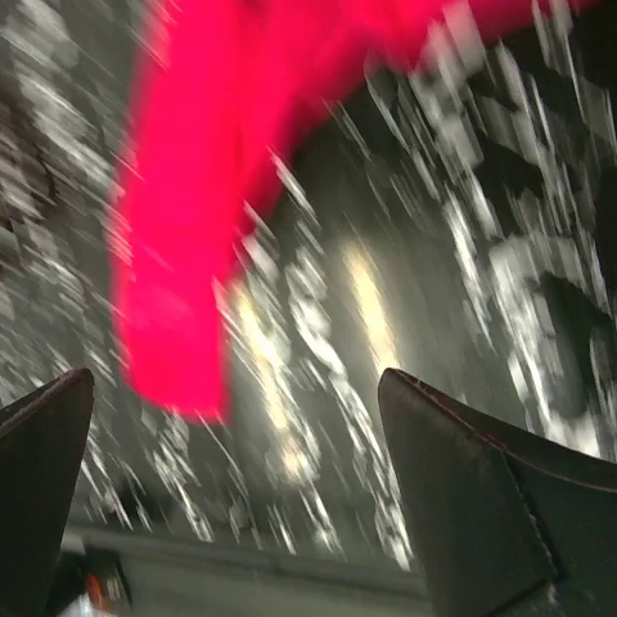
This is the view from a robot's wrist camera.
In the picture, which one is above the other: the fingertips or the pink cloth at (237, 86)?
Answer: In the picture, the pink cloth at (237, 86) is above the fingertips.
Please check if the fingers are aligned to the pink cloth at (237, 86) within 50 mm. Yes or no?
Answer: yes
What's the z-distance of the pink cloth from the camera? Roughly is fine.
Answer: I'd say 334 mm.
